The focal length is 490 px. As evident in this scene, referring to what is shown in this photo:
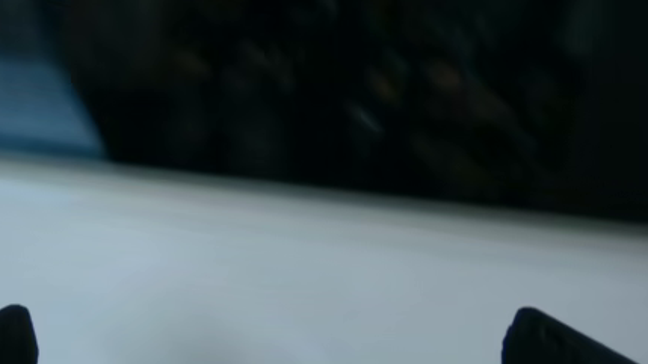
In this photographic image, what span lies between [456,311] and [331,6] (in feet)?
1.338

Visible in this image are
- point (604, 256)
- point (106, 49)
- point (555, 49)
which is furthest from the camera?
point (604, 256)

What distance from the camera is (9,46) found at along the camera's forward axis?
1.665ft

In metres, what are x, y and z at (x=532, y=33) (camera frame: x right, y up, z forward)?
(0.225, 0.162, 0.556)

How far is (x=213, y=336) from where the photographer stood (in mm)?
644

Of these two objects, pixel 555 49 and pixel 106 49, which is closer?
pixel 106 49

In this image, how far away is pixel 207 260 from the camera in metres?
0.597

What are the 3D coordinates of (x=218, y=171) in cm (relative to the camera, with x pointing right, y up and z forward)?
(-13.1, 1.3, 59.3)

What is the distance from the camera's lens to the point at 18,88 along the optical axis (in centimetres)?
52.8

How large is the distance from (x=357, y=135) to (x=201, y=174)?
0.195 m

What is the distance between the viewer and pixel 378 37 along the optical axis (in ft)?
1.781

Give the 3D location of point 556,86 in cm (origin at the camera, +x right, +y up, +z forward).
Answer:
(26.2, 10.9, 58.4)

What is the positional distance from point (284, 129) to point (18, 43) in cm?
31.7

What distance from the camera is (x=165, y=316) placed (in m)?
0.626

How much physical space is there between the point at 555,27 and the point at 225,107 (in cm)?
37.4

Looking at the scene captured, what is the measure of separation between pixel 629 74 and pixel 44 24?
0.655 m

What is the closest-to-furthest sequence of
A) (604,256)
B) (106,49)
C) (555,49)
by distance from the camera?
(106,49) < (555,49) < (604,256)

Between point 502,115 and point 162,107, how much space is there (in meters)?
0.396

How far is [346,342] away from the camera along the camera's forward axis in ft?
2.174

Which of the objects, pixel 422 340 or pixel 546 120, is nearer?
pixel 546 120

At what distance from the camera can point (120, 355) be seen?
648 millimetres

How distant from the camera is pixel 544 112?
1.954 ft
